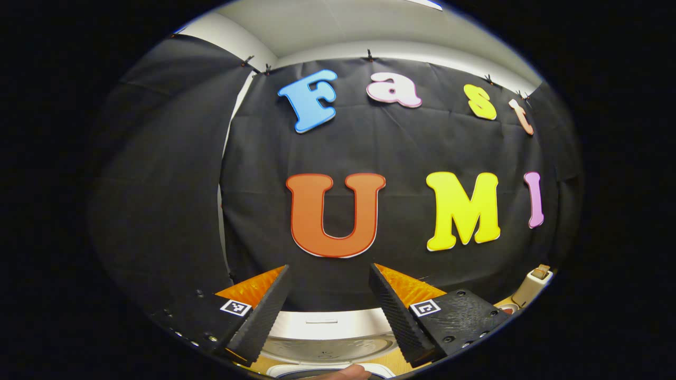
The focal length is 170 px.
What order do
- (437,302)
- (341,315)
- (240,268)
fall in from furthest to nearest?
(240,268) > (341,315) > (437,302)

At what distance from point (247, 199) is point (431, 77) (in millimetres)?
968

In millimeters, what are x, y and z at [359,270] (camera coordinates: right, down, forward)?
(65, 260, 446)

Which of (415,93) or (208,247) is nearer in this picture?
(208,247)

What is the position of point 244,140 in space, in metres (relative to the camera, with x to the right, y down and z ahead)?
(-0.352, -0.226, 0.540)

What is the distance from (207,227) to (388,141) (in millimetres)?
686

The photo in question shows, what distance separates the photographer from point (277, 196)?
0.515 metres

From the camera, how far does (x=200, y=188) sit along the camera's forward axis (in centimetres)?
42.0

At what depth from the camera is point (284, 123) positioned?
55.7cm

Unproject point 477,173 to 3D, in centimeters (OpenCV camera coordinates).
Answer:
(50.0, -7.9, 44.8)

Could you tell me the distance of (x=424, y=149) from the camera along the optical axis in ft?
1.615

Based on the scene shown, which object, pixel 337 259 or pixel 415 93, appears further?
pixel 415 93

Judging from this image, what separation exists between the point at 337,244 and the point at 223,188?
1.507 ft

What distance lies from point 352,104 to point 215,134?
524 mm

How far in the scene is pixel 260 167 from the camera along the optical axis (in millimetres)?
529

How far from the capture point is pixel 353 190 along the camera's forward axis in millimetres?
501

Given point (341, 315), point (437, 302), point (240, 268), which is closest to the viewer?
point (437, 302)

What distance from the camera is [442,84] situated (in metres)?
0.498

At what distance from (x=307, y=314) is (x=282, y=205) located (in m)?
0.431

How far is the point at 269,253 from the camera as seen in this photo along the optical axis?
47.4 cm

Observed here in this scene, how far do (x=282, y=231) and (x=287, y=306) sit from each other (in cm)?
31.3

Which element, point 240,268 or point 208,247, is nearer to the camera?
point 208,247

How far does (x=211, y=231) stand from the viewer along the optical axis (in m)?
0.437
